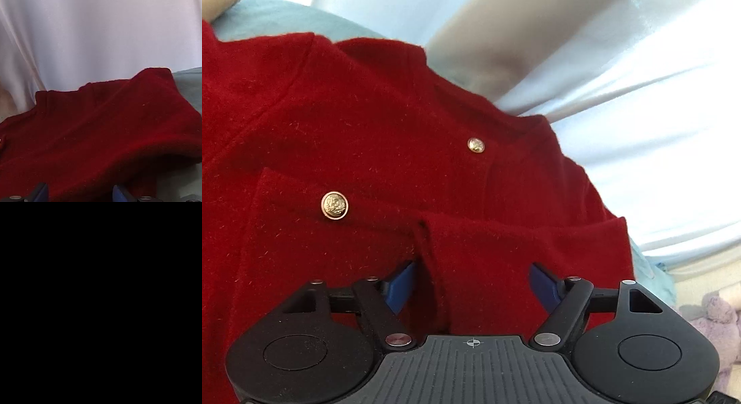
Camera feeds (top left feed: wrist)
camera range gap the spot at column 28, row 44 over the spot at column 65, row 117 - 6 cm
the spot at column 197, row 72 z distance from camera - 34 cm
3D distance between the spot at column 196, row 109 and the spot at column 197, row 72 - 10 cm
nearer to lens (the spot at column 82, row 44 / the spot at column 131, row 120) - the spot at column 131, row 120
